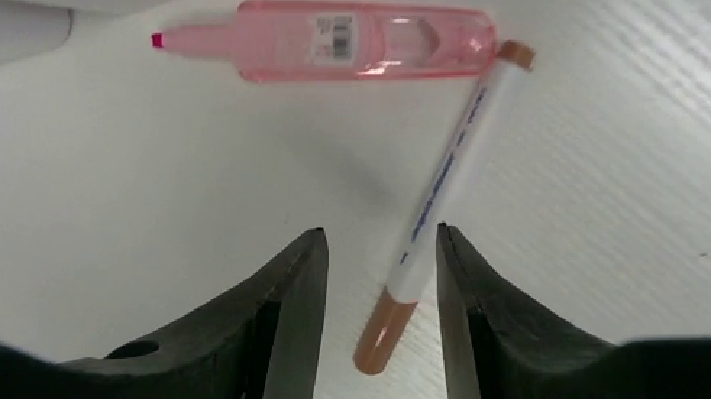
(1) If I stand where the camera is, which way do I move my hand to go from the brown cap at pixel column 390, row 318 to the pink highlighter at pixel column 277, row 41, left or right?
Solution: left
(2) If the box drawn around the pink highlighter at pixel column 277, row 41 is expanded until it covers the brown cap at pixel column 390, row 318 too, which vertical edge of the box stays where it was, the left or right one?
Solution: left
